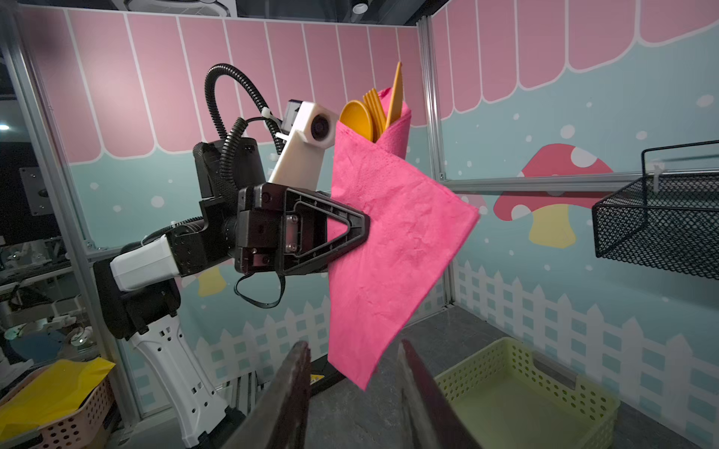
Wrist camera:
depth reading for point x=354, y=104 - 185 millimeters
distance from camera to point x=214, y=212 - 285 millimeters
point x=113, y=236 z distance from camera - 612 millimeters
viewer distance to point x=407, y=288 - 133 millimeters
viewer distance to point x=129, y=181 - 616 millimeters
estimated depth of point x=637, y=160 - 463 millimeters
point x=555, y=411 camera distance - 501 millimeters
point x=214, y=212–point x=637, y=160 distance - 711 millimeters
